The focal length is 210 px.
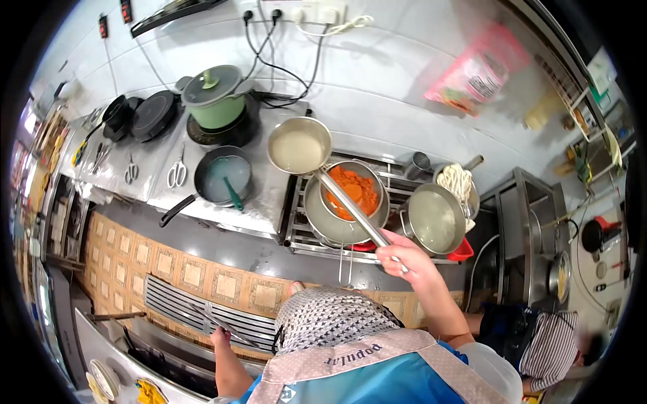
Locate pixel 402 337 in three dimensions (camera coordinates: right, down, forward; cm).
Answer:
(10.4, 18.7, 22.6)

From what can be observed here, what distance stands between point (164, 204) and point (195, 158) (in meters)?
0.23

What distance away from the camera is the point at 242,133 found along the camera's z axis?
0.73m

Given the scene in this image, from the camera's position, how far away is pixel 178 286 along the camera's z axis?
1.18 m

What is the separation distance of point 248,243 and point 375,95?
4.010 ft

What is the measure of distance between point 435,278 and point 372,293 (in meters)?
1.16

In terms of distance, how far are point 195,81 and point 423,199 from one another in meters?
1.05

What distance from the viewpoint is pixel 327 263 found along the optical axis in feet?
4.62

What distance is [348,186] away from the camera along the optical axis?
861 mm

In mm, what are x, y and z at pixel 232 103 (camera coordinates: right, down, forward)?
(-357, -373, 665)

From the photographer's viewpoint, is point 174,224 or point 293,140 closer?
point 293,140

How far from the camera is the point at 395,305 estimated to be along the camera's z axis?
1.34 metres

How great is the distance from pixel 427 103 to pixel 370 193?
0.47 m

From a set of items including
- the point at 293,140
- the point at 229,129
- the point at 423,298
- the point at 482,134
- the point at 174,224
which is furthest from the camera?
the point at 174,224

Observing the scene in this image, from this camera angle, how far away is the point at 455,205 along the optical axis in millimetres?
840

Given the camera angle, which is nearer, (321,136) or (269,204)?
(321,136)

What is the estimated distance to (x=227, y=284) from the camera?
1254 millimetres

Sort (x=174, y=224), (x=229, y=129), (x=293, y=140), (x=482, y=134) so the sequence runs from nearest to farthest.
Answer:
(x=293, y=140)
(x=229, y=129)
(x=482, y=134)
(x=174, y=224)

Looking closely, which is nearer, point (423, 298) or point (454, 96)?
point (423, 298)

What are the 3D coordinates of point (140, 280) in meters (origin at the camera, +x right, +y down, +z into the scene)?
(-1.559, 0.663, 1.093)

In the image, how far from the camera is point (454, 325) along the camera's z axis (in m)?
0.30

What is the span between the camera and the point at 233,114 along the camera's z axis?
670 mm

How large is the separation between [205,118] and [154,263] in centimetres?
134.8
